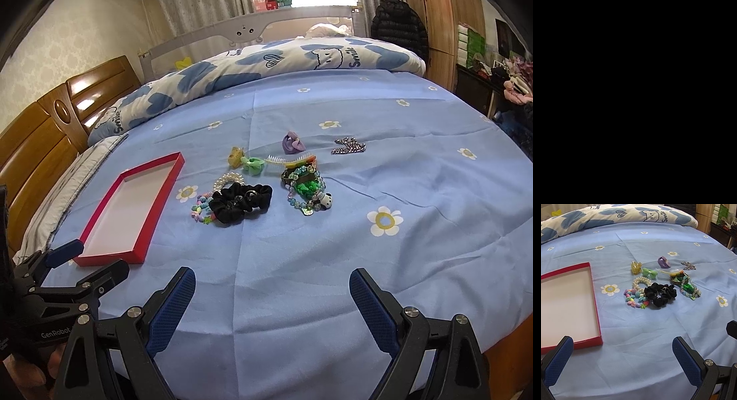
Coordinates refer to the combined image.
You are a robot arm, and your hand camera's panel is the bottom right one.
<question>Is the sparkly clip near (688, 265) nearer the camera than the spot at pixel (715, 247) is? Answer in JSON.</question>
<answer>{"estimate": true}</answer>
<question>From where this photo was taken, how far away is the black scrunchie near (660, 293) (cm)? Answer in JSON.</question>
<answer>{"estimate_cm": 29.5}</answer>
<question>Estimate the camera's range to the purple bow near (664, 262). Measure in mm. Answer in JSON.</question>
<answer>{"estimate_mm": 402}</answer>
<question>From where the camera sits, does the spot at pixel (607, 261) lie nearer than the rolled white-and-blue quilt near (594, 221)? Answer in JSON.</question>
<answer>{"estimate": true}</answer>
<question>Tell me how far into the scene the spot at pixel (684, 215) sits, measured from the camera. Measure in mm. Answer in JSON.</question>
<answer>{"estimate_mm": 958}</answer>
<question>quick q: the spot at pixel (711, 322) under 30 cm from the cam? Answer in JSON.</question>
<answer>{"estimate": true}</answer>
